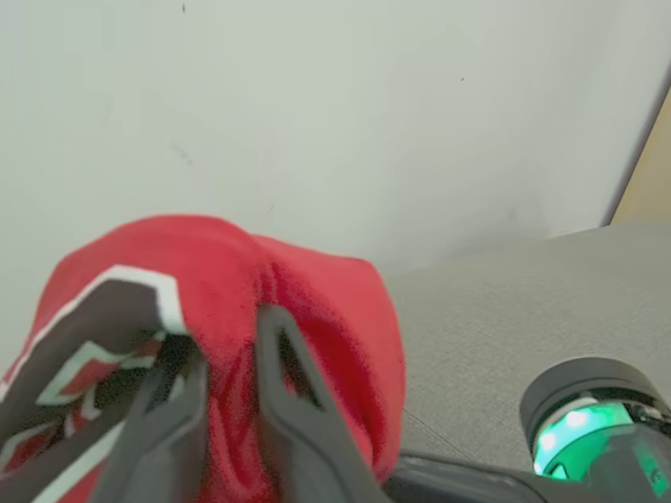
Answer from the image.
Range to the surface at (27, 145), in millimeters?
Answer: 559
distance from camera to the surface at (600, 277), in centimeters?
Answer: 81.5
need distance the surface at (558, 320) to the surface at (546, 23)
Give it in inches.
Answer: 27.1
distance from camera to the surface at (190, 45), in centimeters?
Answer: 65.7
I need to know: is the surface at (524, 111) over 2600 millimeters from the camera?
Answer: no
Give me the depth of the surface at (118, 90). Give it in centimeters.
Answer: 61.3
